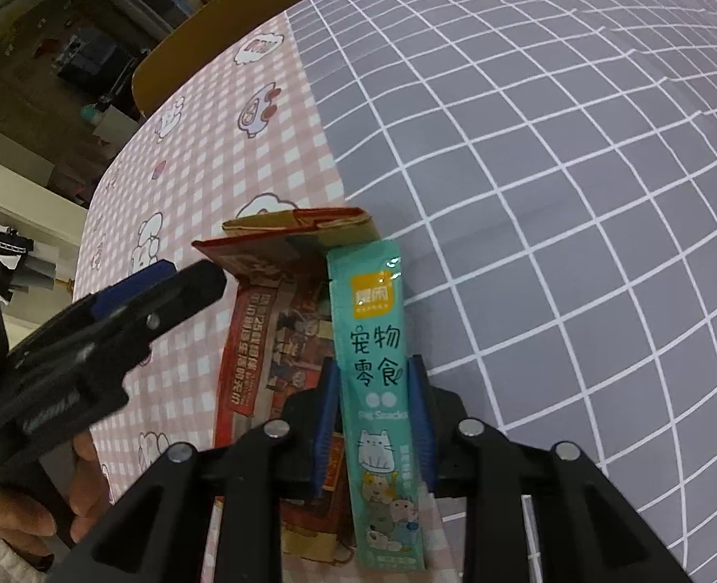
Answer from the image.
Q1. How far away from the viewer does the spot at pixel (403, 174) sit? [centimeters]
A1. 16.6 centimeters.

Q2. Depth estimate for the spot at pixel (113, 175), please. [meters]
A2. 0.399 meters, roughly.

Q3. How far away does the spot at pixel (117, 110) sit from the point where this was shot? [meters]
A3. Estimated at 2.294 meters.

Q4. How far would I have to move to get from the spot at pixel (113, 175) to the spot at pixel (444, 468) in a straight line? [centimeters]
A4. Straight line: 59.2 centimeters.

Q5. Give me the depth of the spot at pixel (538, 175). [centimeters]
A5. Depth: 13.5 centimeters.

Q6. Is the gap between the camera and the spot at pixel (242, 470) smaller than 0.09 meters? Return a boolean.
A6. True

